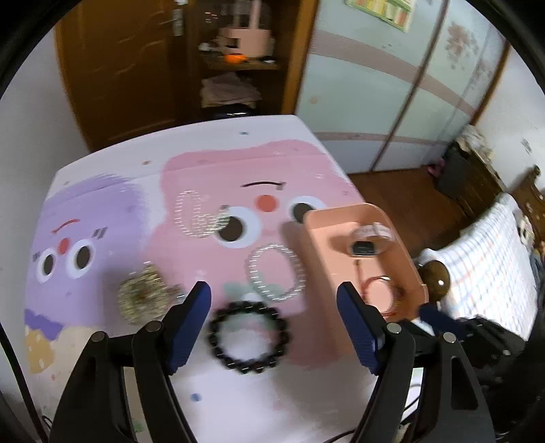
What is the distance between the camera and the spot at pixel (x=169, y=270) (cm)? 24.2 centimeters
Tell which is farther away: the spot at pixel (x=349, y=62) or the spot at pixel (x=172, y=101). The spot at pixel (x=172, y=101)
Work out how far the spot at pixel (x=121, y=298) is from the camera's viewpoint. (in cm) 21.0 centimeters
Distance of the spot at pixel (x=169, y=270) relative to the spot at pixel (x=139, y=278) (cm)? 4.4 centimeters
Can you tell if the spot at pixel (x=239, y=266) is closer to the camera than the spot at pixel (x=235, y=333)? No
how far away is the spot at pixel (x=139, y=278) from the camera in this shot
(in cm) 22.7 centimeters
